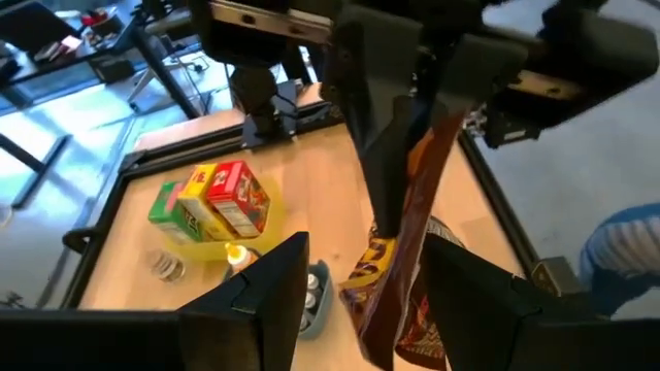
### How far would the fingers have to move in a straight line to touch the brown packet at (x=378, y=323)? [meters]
around 0.025 m

